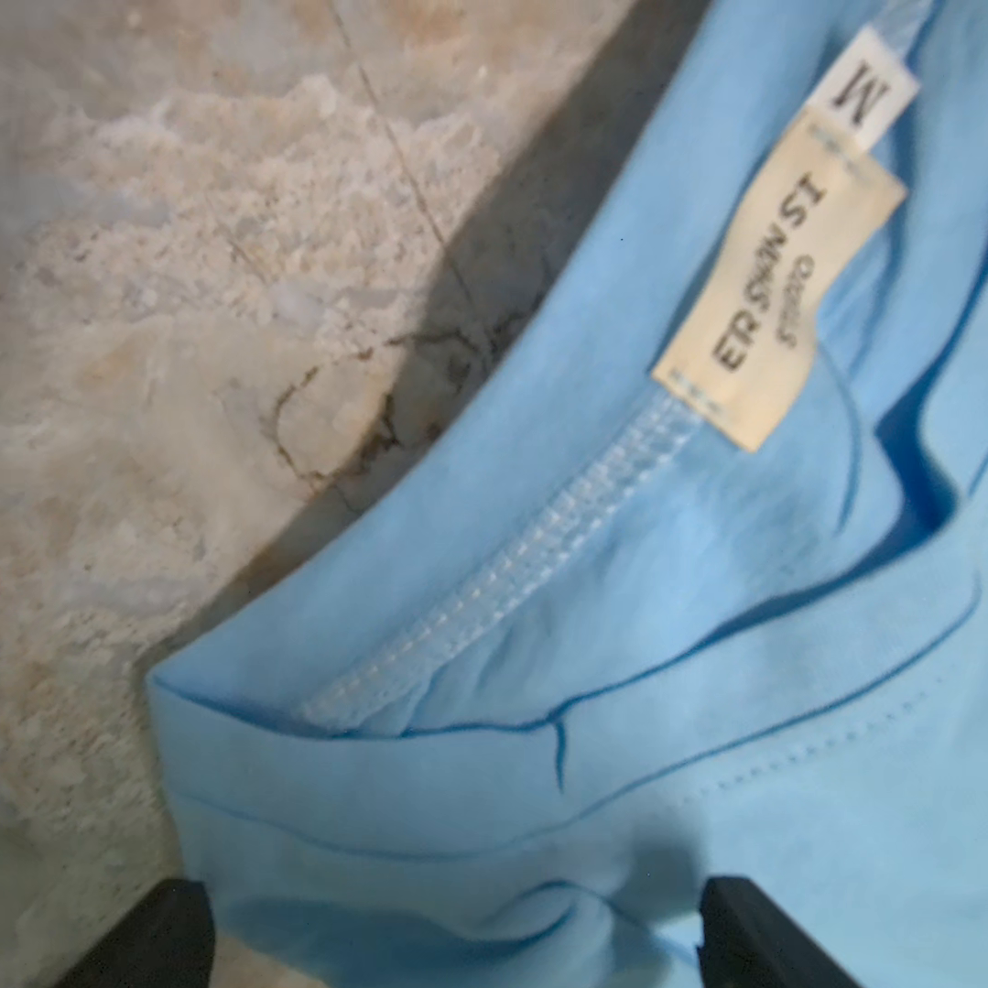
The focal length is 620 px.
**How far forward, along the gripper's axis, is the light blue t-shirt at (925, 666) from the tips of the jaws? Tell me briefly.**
1.2 cm from the fingertips.

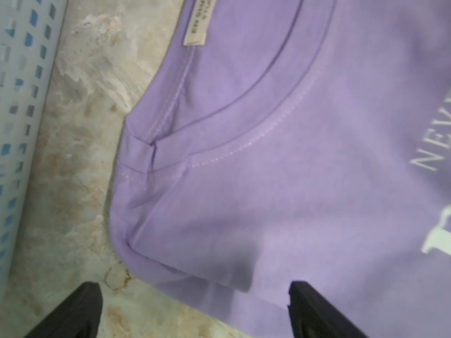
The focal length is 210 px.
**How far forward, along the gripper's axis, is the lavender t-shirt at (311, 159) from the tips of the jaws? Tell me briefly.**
5.1 cm from the fingertips.

